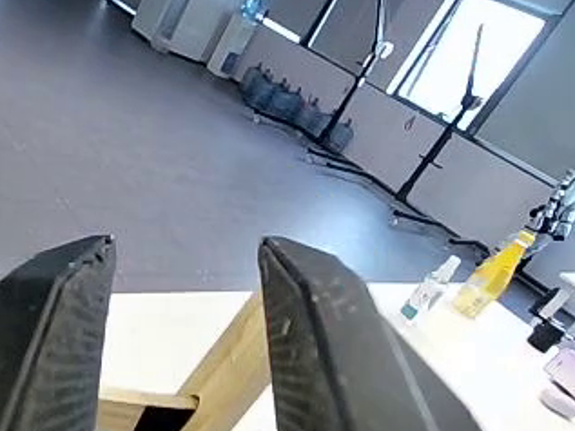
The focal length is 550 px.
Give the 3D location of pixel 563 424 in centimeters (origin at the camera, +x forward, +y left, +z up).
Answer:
(94.6, -42.9, -33.2)

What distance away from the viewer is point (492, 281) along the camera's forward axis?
116.2 centimetres

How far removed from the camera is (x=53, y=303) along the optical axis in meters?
0.065

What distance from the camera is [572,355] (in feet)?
3.573

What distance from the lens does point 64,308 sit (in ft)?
0.216

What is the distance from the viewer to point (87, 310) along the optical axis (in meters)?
0.075

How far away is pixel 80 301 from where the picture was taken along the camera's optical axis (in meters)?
0.072

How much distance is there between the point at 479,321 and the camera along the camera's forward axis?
1.189 metres

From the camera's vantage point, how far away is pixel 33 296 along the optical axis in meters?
0.065

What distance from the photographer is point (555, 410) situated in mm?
978
